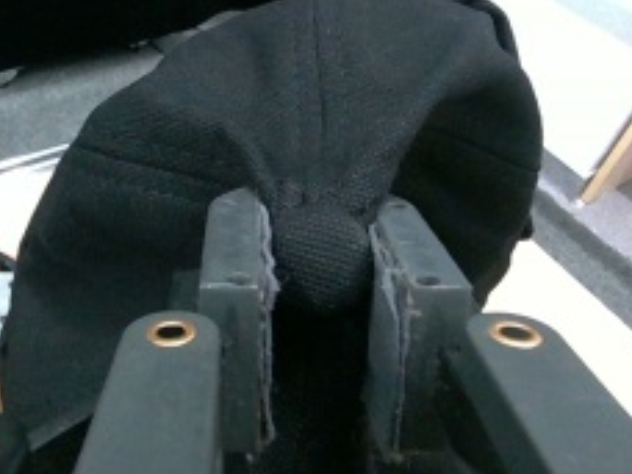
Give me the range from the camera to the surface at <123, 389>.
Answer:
About 6.4 centimeters.
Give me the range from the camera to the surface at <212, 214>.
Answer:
About 11.0 centimeters.
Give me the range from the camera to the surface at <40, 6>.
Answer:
About 133.9 centimeters.
